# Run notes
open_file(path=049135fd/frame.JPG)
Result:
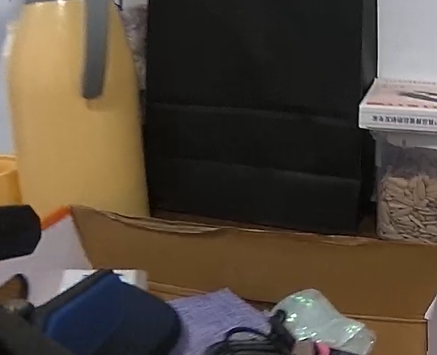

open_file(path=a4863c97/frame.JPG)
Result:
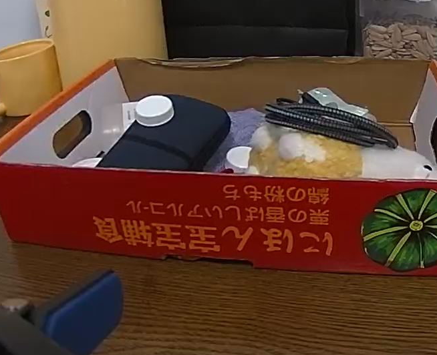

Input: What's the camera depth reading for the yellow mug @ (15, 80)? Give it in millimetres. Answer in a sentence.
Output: The depth of the yellow mug @ (15, 80) is 573 mm.
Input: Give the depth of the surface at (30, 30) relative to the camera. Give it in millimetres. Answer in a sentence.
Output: In this image, the depth of the surface at (30, 30) is roughly 877 mm.
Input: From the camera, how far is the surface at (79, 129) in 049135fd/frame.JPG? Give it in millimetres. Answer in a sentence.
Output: The surface at (79, 129) in 049135fd/frame.JPG has a depth from the camera of 453 mm.
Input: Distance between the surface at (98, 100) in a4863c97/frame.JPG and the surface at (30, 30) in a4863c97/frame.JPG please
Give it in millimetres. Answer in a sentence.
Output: distance from the surface at (98, 100) in a4863c97/frame.JPG to the surface at (30, 30) in a4863c97/frame.JPG is roughly 517 mm
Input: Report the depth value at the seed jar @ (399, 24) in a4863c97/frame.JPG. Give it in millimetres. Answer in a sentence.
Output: The estimated depth of the seed jar @ (399, 24) in a4863c97/frame.JPG from the camera is 540 mm.
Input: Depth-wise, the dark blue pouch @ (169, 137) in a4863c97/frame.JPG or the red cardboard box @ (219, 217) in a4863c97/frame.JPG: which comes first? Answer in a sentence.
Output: Looking at the dark blue pouch @ (169, 137) in a4863c97/frame.JPG and the red cardboard box @ (219, 217) in a4863c97/frame.JPG, what sits nearer the lens is the red cardboard box.
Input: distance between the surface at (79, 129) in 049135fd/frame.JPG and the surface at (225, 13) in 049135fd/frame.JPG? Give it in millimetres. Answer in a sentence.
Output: The 3D distance between the surface at (79, 129) in 049135fd/frame.JPG and the surface at (225, 13) in 049135fd/frame.JPG comes to 196 mm.
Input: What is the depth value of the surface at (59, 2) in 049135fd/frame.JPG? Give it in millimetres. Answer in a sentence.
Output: Looking through the camera, the surface at (59, 2) in 049135fd/frame.JPG is about 435 mm away.
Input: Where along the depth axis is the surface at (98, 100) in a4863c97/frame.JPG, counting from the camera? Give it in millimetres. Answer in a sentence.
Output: The distance between the lens and the surface at (98, 100) in a4863c97/frame.JPG is 470 mm.
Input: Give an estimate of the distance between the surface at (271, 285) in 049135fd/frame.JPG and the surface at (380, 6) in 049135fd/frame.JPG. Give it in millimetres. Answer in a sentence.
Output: Going straight from the surface at (271, 285) in 049135fd/frame.JPG to the surface at (380, 6) in 049135fd/frame.JPG covers 354 mm.
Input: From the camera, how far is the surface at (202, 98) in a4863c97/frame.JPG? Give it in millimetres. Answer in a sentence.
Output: The surface at (202, 98) in a4863c97/frame.JPG sits 506 mm from the camera.
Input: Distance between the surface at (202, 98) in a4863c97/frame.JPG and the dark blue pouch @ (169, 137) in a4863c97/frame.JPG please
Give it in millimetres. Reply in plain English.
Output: Straight-line distance, the surface at (202, 98) in a4863c97/frame.JPG to the dark blue pouch @ (169, 137) in a4863c97/frame.JPG: 150 mm.
